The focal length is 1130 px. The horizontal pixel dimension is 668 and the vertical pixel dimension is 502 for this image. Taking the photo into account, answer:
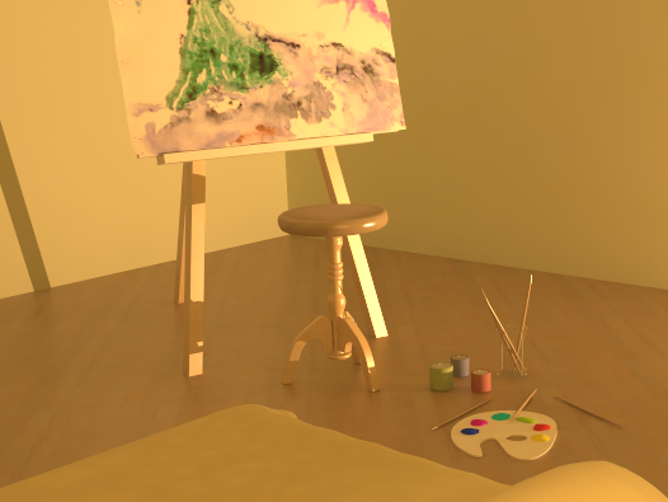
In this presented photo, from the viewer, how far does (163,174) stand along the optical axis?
5569mm

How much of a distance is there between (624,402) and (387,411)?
70 centimetres

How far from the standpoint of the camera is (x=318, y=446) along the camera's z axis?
1.93 m

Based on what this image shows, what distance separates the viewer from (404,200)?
18.3 feet

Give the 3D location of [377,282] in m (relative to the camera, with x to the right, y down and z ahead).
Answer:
(0.19, 0.14, 4.99)

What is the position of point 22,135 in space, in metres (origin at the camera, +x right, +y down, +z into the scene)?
(-1.38, -0.51, 5.00)

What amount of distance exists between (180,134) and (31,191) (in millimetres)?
1597

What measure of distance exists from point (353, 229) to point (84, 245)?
2243mm

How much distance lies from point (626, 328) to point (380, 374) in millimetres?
1009

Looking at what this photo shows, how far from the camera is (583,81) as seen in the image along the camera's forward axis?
4.76 meters

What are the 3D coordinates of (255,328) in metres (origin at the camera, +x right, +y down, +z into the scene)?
(-0.30, 0.30, 4.32)

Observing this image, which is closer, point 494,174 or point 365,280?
point 365,280

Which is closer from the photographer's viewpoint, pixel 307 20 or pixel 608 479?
pixel 608 479

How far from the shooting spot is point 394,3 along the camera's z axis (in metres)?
5.41

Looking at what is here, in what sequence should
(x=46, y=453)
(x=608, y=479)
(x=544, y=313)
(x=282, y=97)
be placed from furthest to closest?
(x=544, y=313) → (x=282, y=97) → (x=46, y=453) → (x=608, y=479)

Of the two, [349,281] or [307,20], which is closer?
[307,20]

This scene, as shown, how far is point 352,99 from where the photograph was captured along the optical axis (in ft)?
13.2

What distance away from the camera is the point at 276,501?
172 cm

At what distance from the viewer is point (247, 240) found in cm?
600

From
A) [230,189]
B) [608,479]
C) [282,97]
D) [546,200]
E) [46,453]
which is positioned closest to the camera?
[608,479]

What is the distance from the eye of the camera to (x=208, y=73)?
149 inches

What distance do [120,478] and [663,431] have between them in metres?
1.78

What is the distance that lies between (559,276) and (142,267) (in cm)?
201
